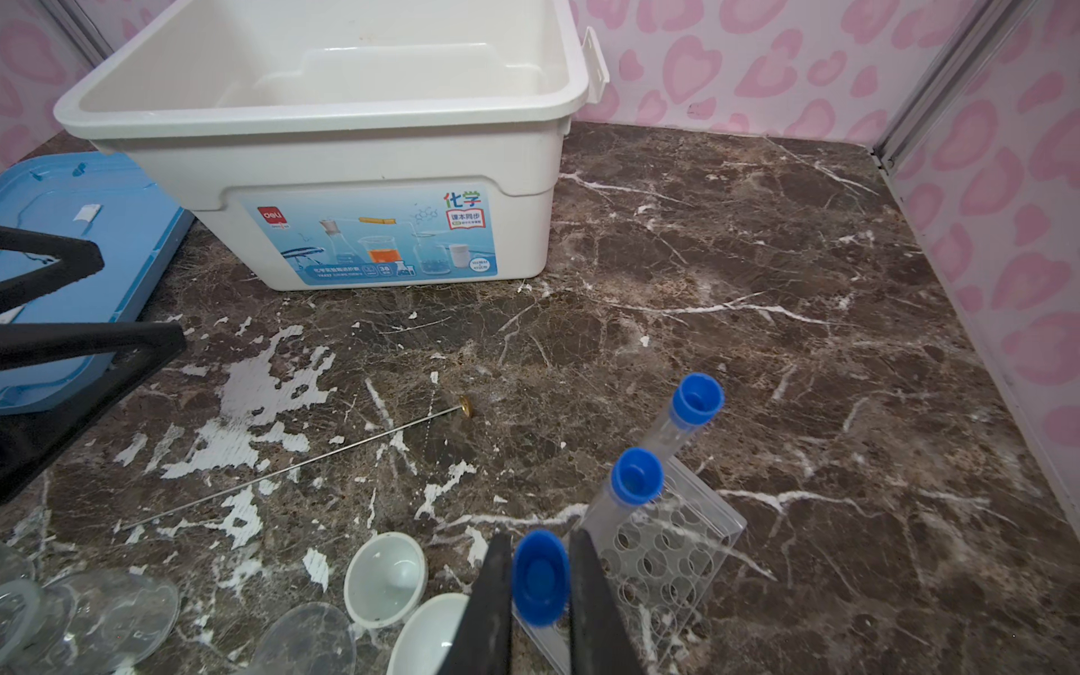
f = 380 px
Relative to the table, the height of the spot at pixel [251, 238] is 75 millimetres.
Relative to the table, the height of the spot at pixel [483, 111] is 172 millimetres.
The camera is 286 millimetres above the table.
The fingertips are 180 millimetres off the table.
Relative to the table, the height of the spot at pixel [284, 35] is 136 millimetres.
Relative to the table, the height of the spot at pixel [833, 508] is 0 millimetres.
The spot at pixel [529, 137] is 149 millimetres above the table.
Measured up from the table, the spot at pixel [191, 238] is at 0 millimetres.
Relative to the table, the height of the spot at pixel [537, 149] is 139 millimetres.
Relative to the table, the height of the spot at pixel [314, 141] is 154 millimetres.
